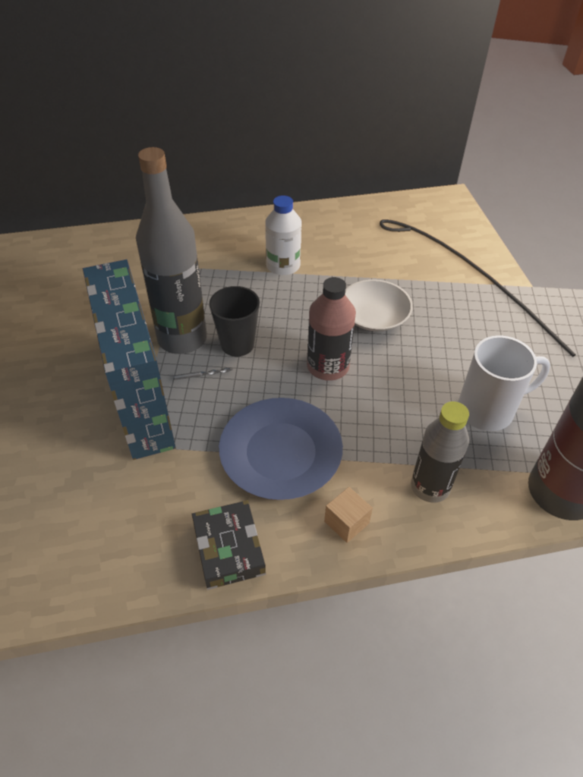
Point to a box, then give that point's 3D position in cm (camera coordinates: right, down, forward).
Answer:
[129,359], at (-18.0, -3.2, 71.8)

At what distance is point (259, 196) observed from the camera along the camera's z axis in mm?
1248

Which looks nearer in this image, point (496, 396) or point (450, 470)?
point (450, 470)

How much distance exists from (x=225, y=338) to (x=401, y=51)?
59.4cm

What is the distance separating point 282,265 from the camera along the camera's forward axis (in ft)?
3.485

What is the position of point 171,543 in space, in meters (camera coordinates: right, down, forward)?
(-0.141, 0.184, 0.764)

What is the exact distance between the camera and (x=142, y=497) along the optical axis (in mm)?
804

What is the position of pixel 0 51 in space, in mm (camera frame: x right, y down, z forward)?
(-436, -506, 968)

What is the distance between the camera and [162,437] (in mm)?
822

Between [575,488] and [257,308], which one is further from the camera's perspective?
[257,308]

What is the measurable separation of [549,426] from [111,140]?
0.844 m

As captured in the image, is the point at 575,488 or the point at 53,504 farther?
the point at 53,504

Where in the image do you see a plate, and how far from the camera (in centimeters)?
(281, 448), 84.8 centimeters

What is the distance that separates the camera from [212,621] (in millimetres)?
1331

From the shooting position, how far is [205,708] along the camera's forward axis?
1.225 m

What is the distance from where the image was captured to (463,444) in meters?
0.722

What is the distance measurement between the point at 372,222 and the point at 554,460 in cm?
60.0

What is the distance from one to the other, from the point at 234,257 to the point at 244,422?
36.4 centimetres

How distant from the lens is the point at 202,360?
3.123ft
